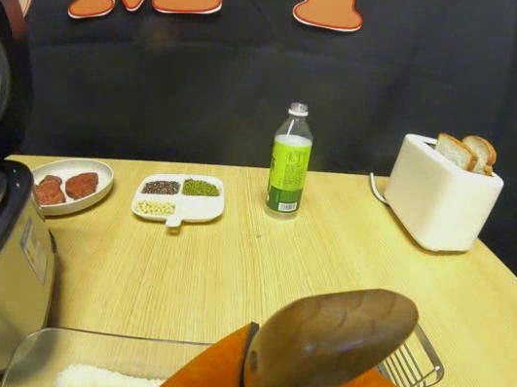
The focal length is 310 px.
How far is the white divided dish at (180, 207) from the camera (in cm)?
54.6
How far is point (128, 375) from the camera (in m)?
0.197
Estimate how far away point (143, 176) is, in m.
0.609
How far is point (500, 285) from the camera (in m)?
0.383
